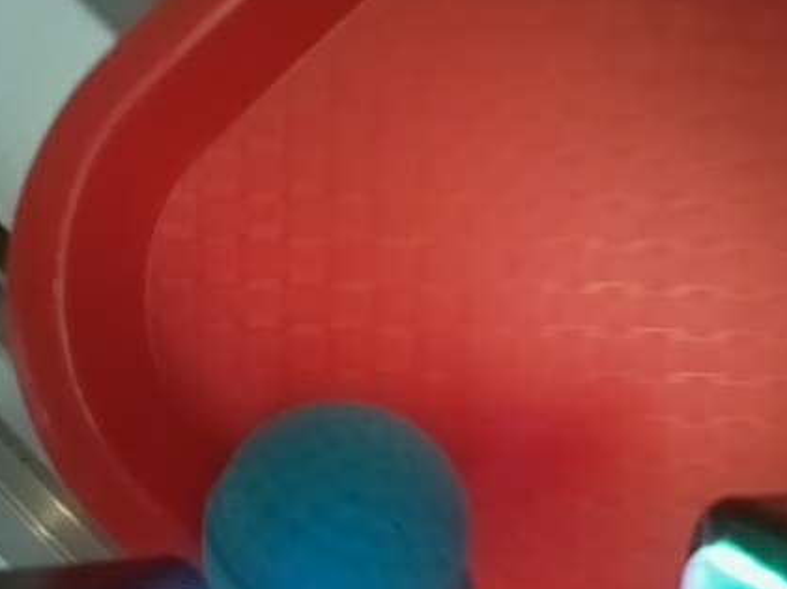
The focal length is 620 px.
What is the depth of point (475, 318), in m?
0.114
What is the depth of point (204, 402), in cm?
11.2
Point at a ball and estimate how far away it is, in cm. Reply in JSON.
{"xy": [341, 539], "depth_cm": 7.8}
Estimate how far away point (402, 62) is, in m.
0.112
